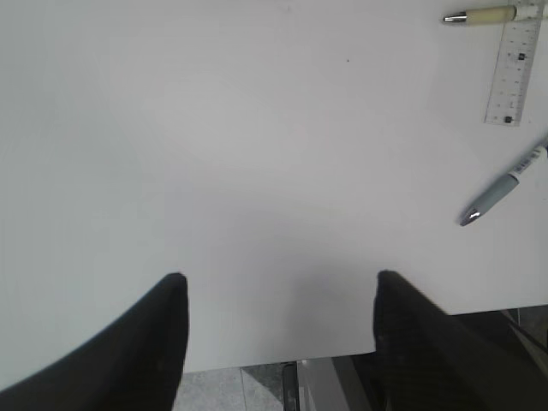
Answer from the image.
Which way should the gripper drift, left or right, to steer clear of the ruler @ [520, 34]? left
In a Cartesian frame with y pointing up over the image, would subtracting the y of the ruler @ [520, 34] from the y of the grey pen @ [509, 181] give a negative or positive number? negative
If this photo were printed on thin paper and viewed from the printed side, on which side would the grey pen @ [509, 181] be: right or left? right
